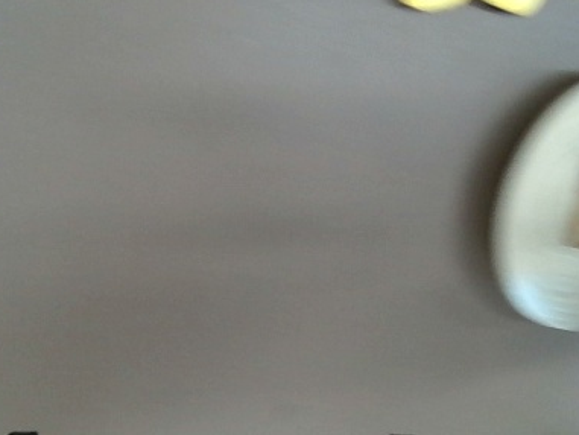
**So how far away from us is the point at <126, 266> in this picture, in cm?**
51.0 centimetres or so.

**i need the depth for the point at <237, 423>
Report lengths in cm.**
The point at <237, 423> sits about 60.2 centimetres away.

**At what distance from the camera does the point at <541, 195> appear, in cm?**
The depth is 67.3 centimetres.

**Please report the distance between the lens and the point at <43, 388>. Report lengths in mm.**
504 millimetres or so.

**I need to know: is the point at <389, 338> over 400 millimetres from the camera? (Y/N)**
Y.

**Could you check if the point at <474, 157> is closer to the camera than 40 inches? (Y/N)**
Y.

